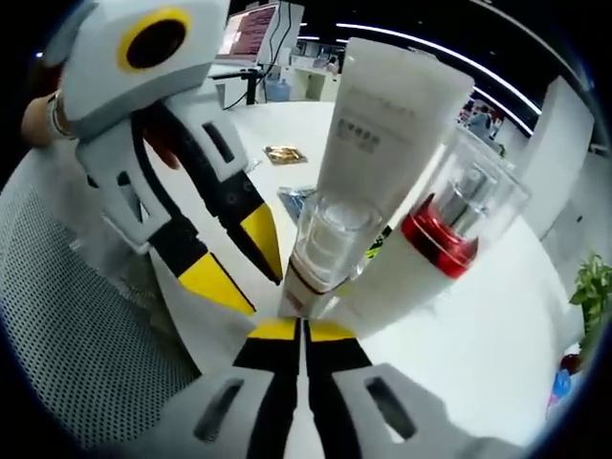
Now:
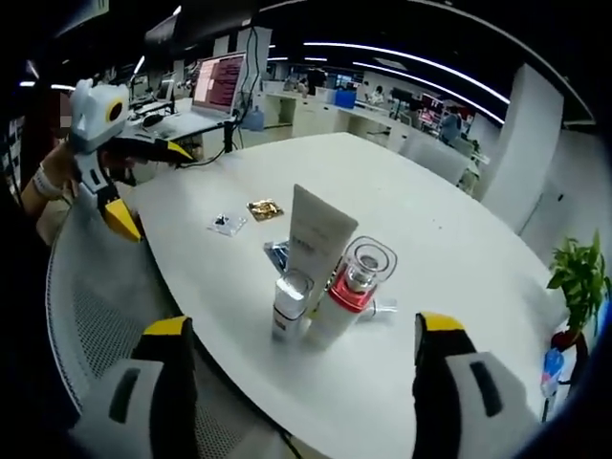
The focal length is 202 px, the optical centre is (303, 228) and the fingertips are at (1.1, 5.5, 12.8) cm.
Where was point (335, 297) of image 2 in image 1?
[415, 236]
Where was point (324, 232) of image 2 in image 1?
[405, 103]
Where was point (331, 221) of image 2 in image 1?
[422, 79]
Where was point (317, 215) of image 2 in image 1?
[394, 71]
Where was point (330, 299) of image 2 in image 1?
[402, 244]
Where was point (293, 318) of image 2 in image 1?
[323, 291]
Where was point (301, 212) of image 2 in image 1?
[362, 72]
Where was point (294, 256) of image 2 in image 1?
[333, 161]
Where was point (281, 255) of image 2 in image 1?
[300, 205]
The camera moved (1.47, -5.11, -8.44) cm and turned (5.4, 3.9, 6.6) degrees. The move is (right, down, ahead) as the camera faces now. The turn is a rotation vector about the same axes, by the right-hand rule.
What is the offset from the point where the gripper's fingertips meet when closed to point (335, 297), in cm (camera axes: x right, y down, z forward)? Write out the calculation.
Match in image 1: (415, 236)
Lens distortion: too large to triangulate
Depth by eye ≈ 15.9 cm
Right of the camera ≈ 2.6 cm
Down from the camera ≈ 5.7 cm
Offset = (right, down, depth) − fingertips = (2.6, 5.7, 15.9) − (1.1, 5.5, 12.8) = (1.5, 0.2, 3.1) cm
Between the fingers? no
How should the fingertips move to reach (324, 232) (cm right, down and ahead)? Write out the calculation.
Match in image 1: (405, 103)
Lens distortion: too large to triangulate
Depth by eye ≈ 15.1 cm
Right of the camera = (x − centre x) × depth / focal length = (324 − 303) × 15.1 / 202 = 1.6 cm
Down from the camera = (y − centre y) × depth / focal length = (232 − 228) × 15.1 / 202 = 0.3 cm
Offset = (right, down, depth) − fingertips = (1.6, 0.3, 15.1) − (1.1, 5.5, 12.8) = (0.5, -5.2, 2.3) cm
Between the fingers? no
